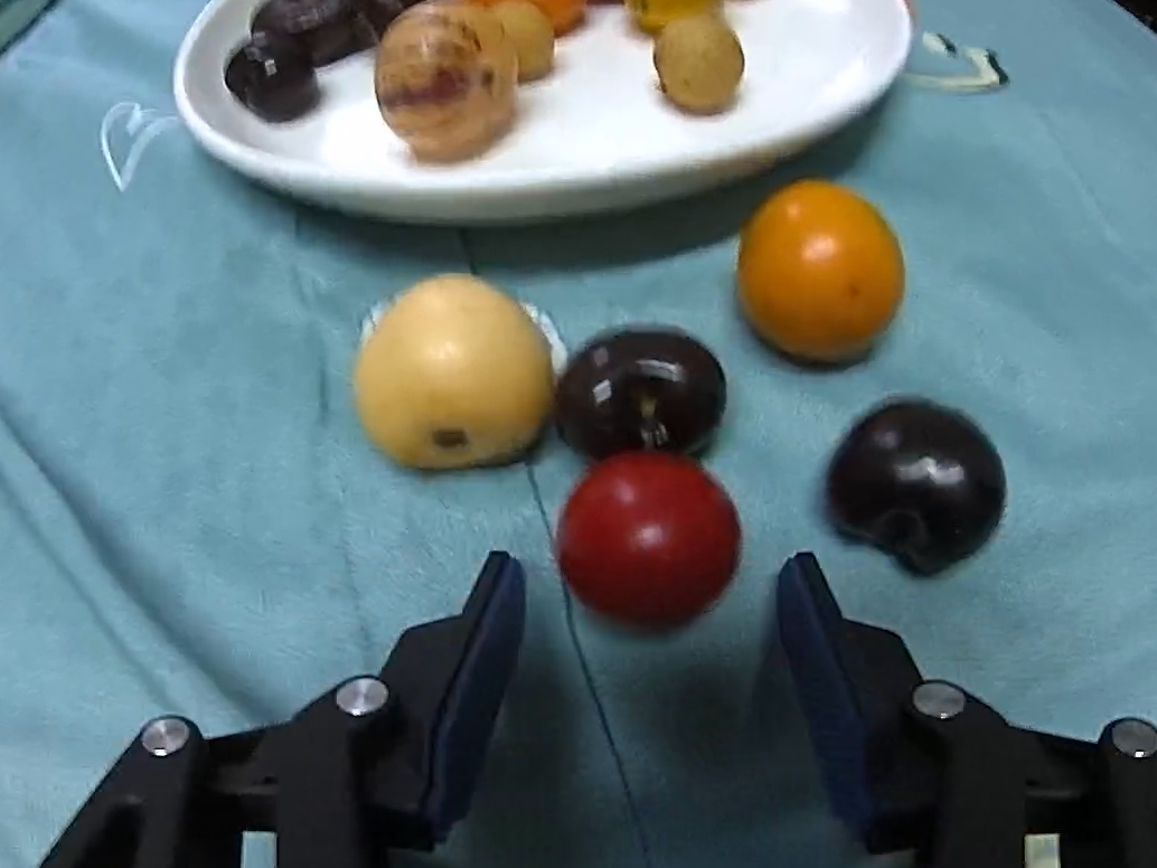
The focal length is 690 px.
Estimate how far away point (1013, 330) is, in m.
0.162
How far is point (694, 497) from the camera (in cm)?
10.8
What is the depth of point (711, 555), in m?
0.105
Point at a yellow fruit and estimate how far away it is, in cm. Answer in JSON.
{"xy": [452, 371], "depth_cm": 11.8}
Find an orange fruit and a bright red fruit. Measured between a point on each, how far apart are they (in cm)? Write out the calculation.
Orange fruit: pixel (819, 271), depth ≈ 13.4 cm
Bright red fruit: pixel (648, 539), depth ≈ 10.3 cm
Offset across the image ≈ 5.8 cm
Depth offset = 13.4 − 10.3 = 3.1 cm
Total distance = √(offset across the image² + depth offset²) = √(5.8² + 3.1²) = 6.6 cm
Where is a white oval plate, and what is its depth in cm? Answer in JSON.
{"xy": [797, 75], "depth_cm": 21.0}
